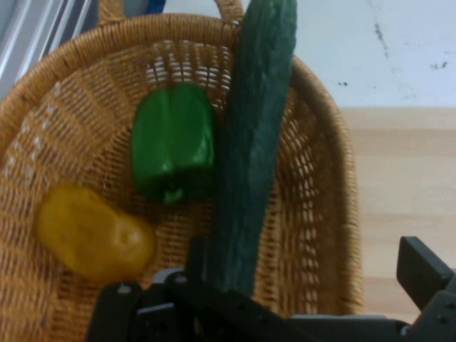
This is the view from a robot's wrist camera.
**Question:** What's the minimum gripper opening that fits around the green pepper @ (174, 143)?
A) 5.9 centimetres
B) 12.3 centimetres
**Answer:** A

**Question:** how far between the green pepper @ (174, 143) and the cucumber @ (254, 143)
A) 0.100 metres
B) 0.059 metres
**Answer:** B

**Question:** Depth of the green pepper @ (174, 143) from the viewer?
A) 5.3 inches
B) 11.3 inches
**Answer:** B

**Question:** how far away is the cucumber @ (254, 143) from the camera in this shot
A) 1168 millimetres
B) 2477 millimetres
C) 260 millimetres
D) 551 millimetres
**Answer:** C

